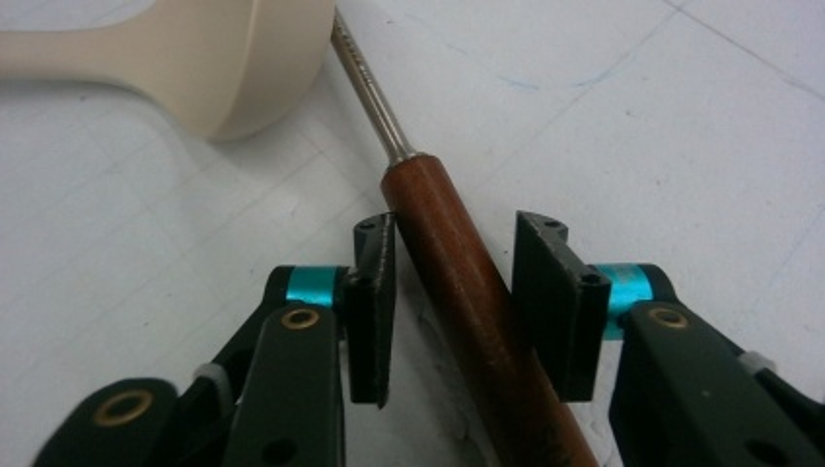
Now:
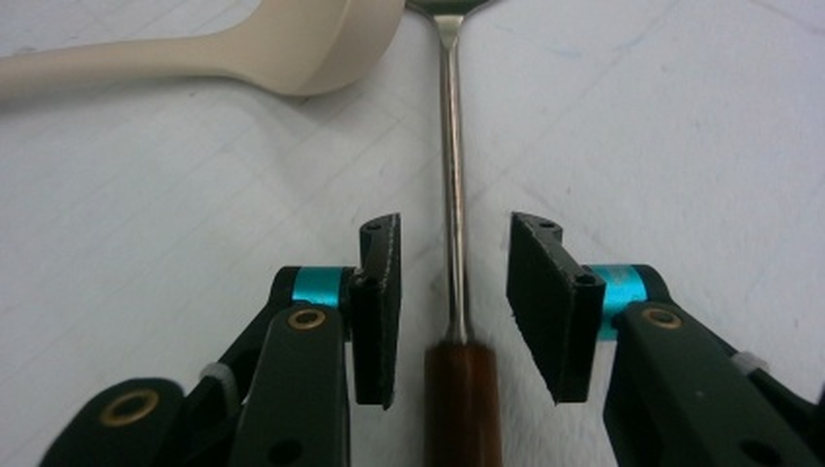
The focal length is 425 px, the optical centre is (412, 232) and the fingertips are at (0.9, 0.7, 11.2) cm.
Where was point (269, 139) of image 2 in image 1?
[173, 159]
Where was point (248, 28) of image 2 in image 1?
[141, 26]
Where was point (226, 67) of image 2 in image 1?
[120, 77]
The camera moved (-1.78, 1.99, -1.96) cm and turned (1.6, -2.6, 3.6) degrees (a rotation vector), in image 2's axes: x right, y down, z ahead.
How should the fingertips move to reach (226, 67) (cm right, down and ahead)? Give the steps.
Same point in image 1: (120, 77)
Lens distortion: small
With the camera's turn undone = (120, 77) rotated by (-1.6, 2.6, -3.6) degrees = (142, 112)
Shift in x = 142 − 226 = -84 px
Pixels from centre = 142 − 412 = -270 px
Depth = (focal length × move right − pixels from centre × move ahead) / shift = (425 × (-1.78) − (-270) × (-1.96)) / (-84) = (-756.5 − 529.2) / (-84) = -1285.7 / (-84) = 15.3 cm
Right of the camera = (x − centre x) × depth / focal length = (226 − 412) × 15.3 / 425 = -6.7 cm
Down from the camera = (y − centre y) × depth / focal length = (67 − 232) × 15.3 / 425 = -5.9 cm
From the fingertips = (right, down, depth) − fingertips = (-6.7, -5.9, 15.3) − (0.9, 0.7, 11.2) = (-7.6, -6.6, 4.1) cm
Would closing now pinch that exact spot? no
